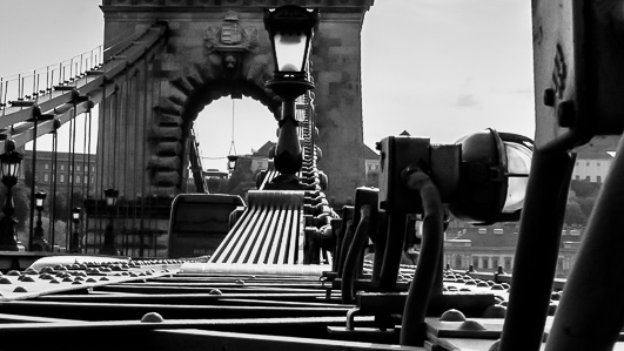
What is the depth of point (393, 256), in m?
2.234
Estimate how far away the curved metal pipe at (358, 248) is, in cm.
278.1
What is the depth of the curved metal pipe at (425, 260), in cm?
179.0
